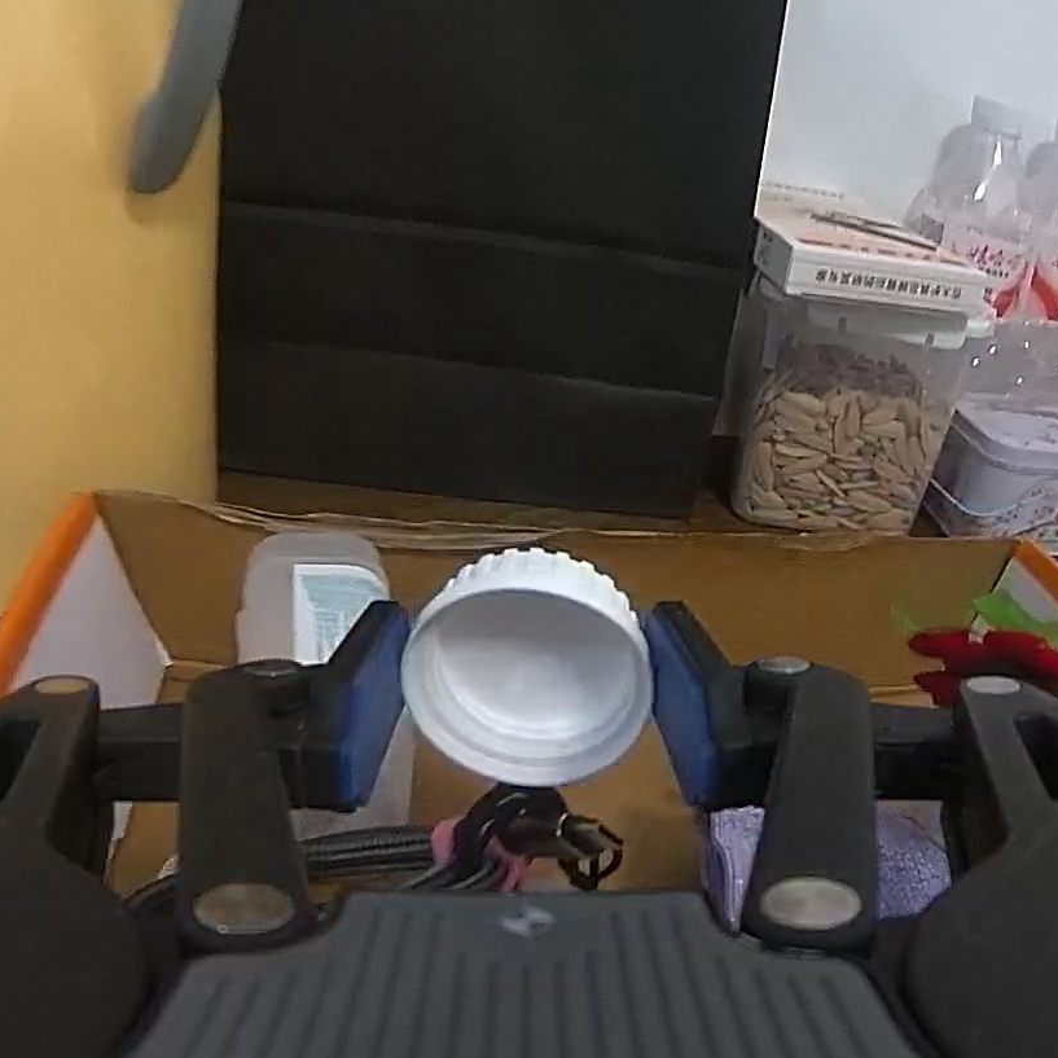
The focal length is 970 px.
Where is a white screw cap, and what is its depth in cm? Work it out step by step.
Position in the image: (525, 667)
Edges: (528, 549), (528, 785)
Apparent size = 785 - 549 = 236 px
Physical size ~ 3.7 cm
Distance = focal length * physical size / apparent size = 970 * 3.7 / 236 = 15.2 cm
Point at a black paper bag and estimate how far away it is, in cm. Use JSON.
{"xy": [512, 144], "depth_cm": 41.2}
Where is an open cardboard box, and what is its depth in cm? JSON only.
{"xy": [775, 584], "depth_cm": 31.5}
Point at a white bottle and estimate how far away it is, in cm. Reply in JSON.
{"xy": [311, 604], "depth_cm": 24.8}
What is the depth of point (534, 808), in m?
0.180
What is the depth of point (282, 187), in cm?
41.7
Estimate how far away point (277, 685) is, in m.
0.102
